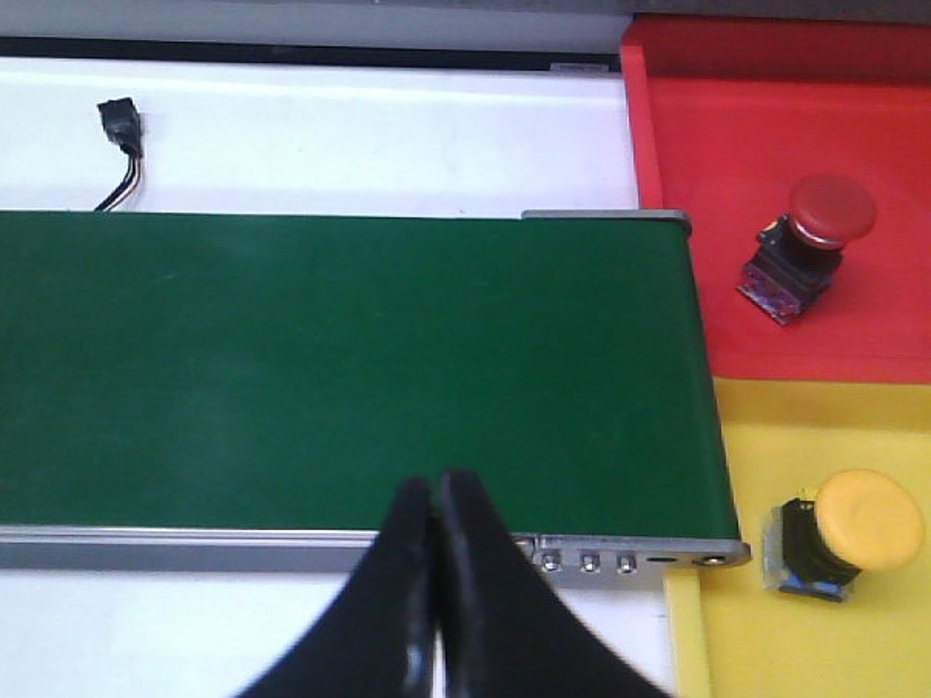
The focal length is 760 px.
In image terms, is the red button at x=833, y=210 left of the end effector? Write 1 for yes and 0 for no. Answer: 0
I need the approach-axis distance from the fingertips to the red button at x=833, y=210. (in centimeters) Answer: 24.7 centimeters
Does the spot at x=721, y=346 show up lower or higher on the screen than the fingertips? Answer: higher
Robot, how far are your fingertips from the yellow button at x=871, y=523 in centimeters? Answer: 22.6 centimeters
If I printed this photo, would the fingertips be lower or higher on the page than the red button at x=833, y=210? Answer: lower
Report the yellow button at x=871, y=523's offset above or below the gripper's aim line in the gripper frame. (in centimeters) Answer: 9.2 centimeters down
